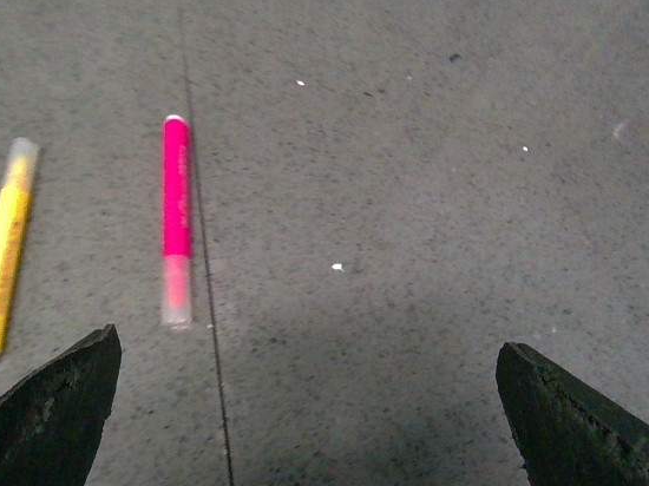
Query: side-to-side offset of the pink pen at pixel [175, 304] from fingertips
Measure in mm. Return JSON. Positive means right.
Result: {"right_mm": -60}
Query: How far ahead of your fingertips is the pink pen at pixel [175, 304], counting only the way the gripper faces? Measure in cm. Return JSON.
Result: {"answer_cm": 13}
